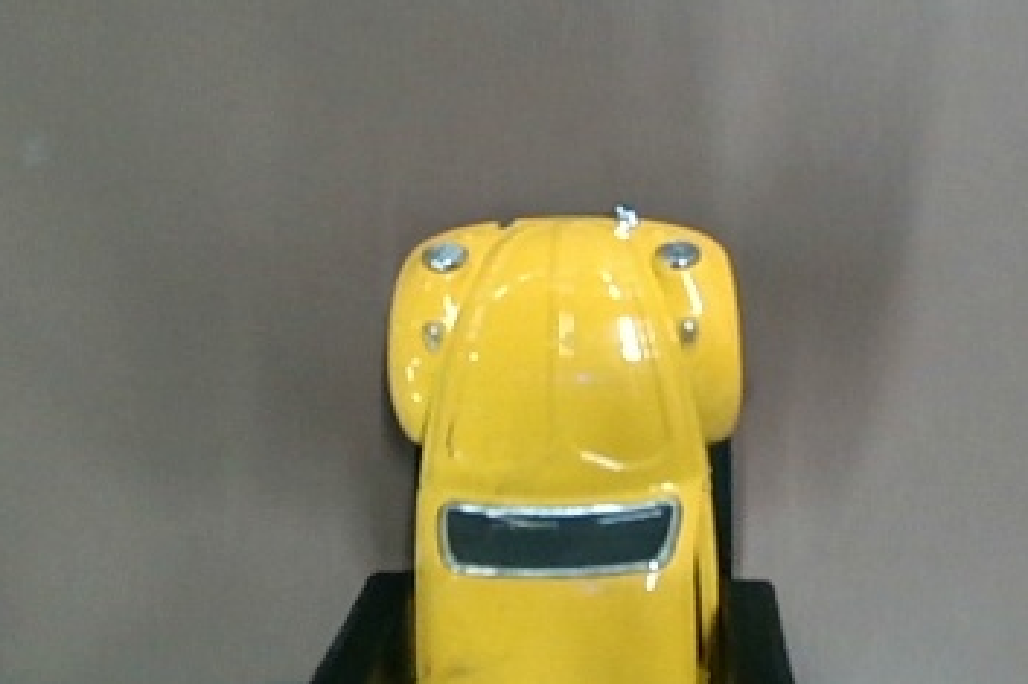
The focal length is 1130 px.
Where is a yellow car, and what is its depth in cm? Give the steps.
Position in the image: (563, 356)
Opposite edges: (415, 577), (717, 561)
Apparent span = √((717 − 415)² + (577 − 561)²) = 302 px
Real span ≈ 3.7 cm
Distance from the camera = focal length × real span ÷ apparent span = 1130 × 3.7 ÷ 302 = 13.8 cm
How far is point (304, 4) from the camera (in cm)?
15.7
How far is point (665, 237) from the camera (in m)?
0.149
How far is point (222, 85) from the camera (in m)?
0.158
